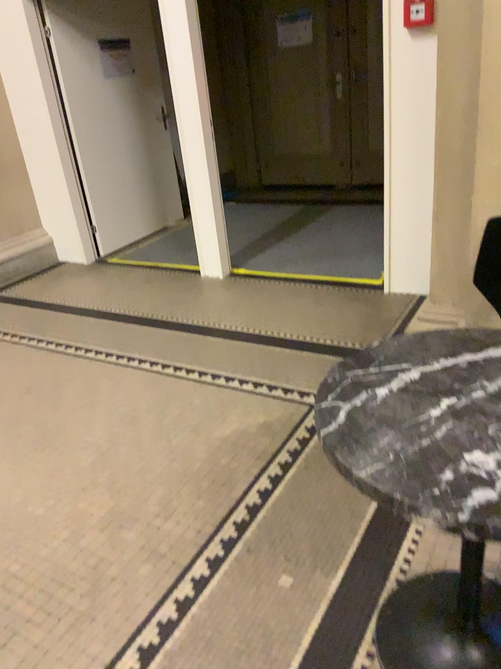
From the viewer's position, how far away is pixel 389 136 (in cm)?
301

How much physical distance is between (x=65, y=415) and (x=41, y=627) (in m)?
1.11

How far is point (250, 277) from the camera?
12.7 ft

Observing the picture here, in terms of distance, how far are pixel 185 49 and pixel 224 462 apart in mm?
2649

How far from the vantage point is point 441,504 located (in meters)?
0.86

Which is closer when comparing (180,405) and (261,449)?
(261,449)

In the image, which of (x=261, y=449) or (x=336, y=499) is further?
(x=261, y=449)

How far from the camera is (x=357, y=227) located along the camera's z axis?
468cm

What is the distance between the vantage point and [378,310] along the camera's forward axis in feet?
10.3

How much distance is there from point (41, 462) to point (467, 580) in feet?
5.29

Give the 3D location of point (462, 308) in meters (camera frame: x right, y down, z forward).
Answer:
(0.90, -0.08, 2.35)

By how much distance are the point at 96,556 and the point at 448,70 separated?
81.1 inches

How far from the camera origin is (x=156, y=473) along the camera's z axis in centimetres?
208

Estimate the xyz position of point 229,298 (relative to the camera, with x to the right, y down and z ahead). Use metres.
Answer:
(-0.13, -0.19, 3.59)

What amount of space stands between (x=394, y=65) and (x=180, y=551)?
256 cm

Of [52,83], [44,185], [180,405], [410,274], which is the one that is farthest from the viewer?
[44,185]

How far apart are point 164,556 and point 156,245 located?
141 inches

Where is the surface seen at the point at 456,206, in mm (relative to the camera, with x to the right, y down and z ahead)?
(840, -488, 2240)

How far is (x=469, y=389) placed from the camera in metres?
1.11

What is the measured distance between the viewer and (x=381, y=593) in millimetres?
1511

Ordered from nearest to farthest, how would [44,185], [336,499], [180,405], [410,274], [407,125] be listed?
[336,499]
[180,405]
[407,125]
[410,274]
[44,185]

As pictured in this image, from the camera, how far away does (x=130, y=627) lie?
150cm
